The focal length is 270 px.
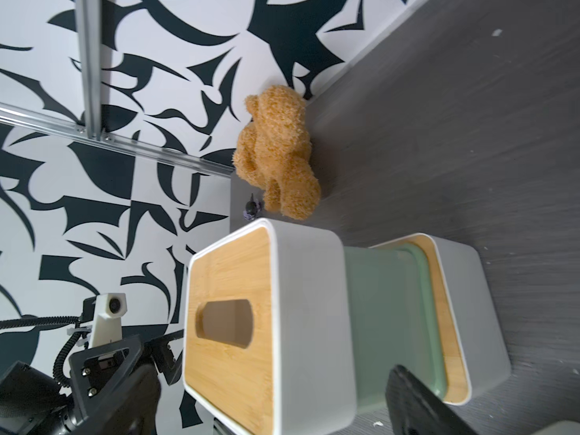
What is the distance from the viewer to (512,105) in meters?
0.29

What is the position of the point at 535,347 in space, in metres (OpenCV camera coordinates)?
(0.222, 0.111, 0.251)

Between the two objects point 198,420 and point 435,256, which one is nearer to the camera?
point 435,256

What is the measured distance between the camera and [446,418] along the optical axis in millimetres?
69

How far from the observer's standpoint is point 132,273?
0.72 m

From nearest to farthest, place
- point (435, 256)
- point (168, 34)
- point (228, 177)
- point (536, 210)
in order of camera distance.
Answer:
point (435, 256)
point (536, 210)
point (168, 34)
point (228, 177)

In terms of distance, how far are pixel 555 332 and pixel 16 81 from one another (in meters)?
0.93

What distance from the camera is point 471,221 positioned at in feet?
1.01

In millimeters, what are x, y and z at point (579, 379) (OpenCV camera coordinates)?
(236, 123, 227)

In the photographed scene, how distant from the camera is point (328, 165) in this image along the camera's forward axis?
515mm

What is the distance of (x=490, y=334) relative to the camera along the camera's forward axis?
26.1cm

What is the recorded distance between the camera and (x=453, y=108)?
34.2 cm

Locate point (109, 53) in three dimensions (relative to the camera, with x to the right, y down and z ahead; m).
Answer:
(-0.343, -0.290, 0.495)

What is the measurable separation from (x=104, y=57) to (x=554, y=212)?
70.5 centimetres

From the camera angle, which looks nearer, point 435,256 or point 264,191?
point 435,256

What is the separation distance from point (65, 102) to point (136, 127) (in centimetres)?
15.5

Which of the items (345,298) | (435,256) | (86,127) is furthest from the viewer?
(86,127)

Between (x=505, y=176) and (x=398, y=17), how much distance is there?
309mm

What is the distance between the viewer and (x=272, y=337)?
14.1 centimetres

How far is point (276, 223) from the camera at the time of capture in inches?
6.54

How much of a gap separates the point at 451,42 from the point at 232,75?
39.0cm

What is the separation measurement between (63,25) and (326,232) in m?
0.57

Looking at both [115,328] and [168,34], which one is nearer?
[115,328]
